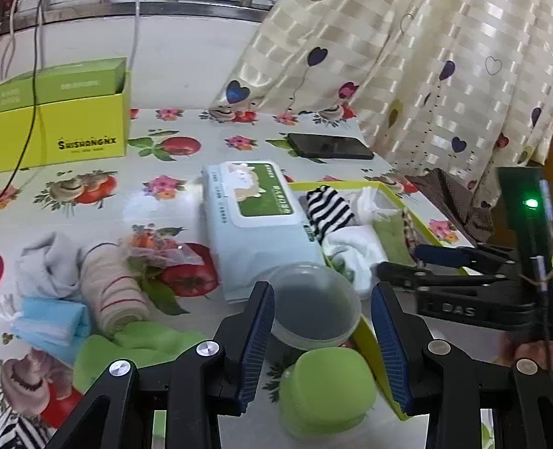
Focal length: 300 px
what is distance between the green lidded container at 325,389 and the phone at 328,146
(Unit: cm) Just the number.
46

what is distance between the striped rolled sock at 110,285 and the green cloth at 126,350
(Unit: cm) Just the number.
5

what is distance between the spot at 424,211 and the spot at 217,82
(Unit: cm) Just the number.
46

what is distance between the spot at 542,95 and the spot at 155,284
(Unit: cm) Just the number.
103

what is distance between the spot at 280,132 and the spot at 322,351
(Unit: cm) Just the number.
47

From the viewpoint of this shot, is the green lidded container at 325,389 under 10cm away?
No

